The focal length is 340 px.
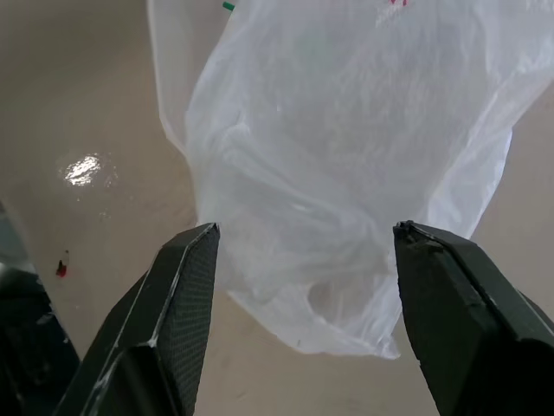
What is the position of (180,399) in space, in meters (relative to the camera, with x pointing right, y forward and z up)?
(-0.017, 0.063, -0.036)

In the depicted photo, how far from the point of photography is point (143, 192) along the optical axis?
0.671 ft

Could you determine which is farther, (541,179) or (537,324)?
(541,179)

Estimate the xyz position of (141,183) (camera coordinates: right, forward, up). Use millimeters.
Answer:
(-79, 207, 15)

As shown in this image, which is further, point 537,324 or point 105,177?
point 105,177

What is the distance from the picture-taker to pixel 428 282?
0.078 m

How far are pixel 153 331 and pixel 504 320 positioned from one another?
0.061 m

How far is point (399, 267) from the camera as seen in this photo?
0.099 metres

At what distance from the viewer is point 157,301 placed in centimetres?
6.4

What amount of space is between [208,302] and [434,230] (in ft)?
0.201

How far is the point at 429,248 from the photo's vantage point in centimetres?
7.9

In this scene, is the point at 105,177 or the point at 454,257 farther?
the point at 105,177

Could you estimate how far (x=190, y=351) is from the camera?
71 millimetres

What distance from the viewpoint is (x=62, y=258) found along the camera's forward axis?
7.83 inches

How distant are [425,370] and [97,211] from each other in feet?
0.635

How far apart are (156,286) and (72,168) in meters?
0.187

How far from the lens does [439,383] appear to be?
0.072m

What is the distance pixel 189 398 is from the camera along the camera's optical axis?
2.67 inches

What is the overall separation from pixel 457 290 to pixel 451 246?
0.042ft

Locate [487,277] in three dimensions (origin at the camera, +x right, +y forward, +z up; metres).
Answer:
(0.042, 0.066, -0.014)
